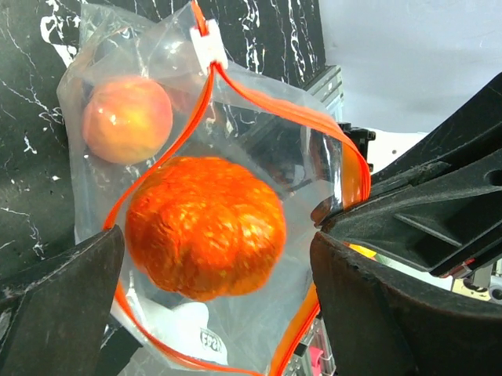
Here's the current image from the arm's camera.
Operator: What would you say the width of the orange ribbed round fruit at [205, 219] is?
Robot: Approximately 0.071 m
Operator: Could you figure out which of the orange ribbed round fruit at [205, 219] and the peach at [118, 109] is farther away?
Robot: The peach
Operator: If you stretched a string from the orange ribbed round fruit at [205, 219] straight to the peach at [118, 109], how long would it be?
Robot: Approximately 0.168 m
